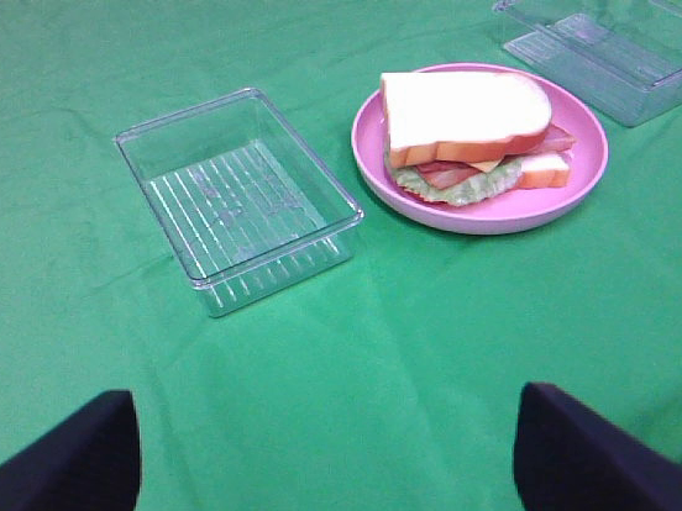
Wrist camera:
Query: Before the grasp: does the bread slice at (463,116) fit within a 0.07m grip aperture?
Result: No
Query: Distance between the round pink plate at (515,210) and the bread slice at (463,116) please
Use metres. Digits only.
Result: 0.087
